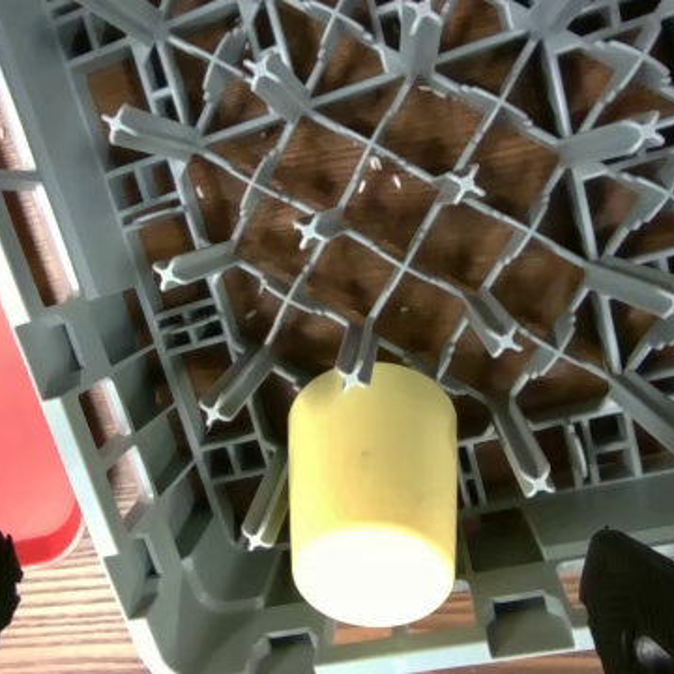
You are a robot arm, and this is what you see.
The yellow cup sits twelve centimetres from the gripper's fingertips.
